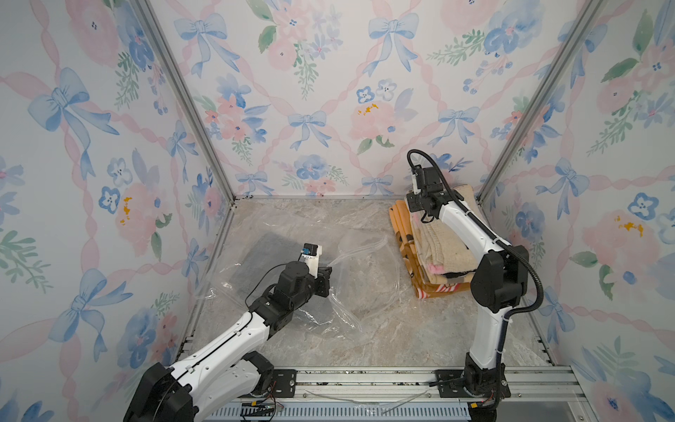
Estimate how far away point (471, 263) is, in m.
0.822
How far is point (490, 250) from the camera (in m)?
0.543
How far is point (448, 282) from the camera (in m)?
0.874
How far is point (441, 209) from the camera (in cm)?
67.6
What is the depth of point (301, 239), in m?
1.084
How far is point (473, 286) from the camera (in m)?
0.585
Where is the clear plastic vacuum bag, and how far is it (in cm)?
(366, 271), 99.5 cm
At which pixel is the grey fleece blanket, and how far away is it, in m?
(261, 253), 0.989 m
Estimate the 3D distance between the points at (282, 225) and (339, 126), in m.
0.472
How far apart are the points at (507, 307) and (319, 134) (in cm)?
83.6
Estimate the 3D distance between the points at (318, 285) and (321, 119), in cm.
61.8
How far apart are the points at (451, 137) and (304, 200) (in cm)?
67.5
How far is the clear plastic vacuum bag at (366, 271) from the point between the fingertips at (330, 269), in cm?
22.5
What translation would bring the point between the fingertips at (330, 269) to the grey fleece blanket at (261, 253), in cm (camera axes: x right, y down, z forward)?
-26.8, -2.8, 17.6
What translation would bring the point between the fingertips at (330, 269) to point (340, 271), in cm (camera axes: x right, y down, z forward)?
2.9, 1.8, 5.9
